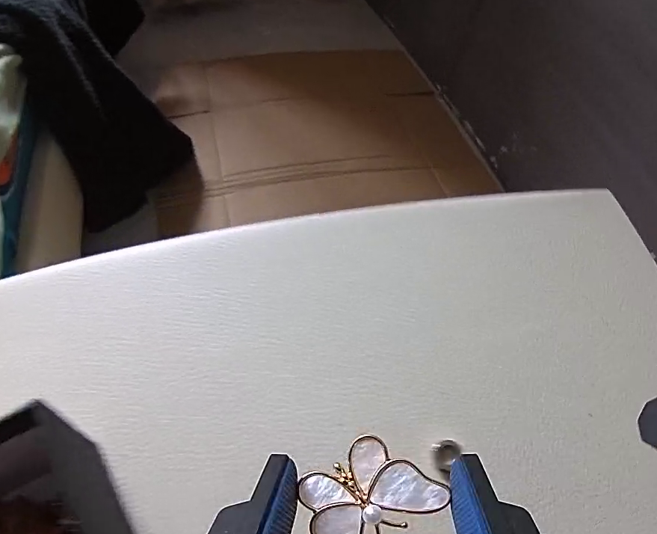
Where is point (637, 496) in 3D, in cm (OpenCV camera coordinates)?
(15.1, 10.7, 16.6)

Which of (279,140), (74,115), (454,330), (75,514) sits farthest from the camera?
(279,140)

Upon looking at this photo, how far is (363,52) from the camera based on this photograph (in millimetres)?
1191

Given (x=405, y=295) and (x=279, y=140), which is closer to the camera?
(x=405, y=295)

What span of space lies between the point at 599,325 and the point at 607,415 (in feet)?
0.171

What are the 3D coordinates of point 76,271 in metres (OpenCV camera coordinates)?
(-0.126, -0.003, 0.207)

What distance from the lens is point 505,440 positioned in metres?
0.181

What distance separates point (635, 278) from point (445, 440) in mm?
172

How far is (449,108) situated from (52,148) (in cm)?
88.9

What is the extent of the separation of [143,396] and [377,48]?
4.148 ft

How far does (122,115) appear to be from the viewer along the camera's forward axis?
0.623m

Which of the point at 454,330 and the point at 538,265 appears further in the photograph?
the point at 538,265

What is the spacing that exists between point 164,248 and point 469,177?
0.832 metres

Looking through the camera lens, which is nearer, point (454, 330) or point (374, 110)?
point (454, 330)

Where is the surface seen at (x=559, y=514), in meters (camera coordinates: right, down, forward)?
(0.101, 0.106, 0.162)

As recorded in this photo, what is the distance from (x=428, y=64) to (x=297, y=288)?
110.8 centimetres

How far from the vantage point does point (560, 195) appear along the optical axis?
27.5 centimetres

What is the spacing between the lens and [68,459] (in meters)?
0.115

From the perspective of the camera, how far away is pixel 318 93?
3.446 ft

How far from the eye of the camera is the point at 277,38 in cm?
119.9

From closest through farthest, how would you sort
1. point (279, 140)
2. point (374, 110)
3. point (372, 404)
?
point (372, 404), point (279, 140), point (374, 110)

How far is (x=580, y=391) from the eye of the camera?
197 millimetres

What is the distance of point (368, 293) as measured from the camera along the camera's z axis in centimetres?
21.7
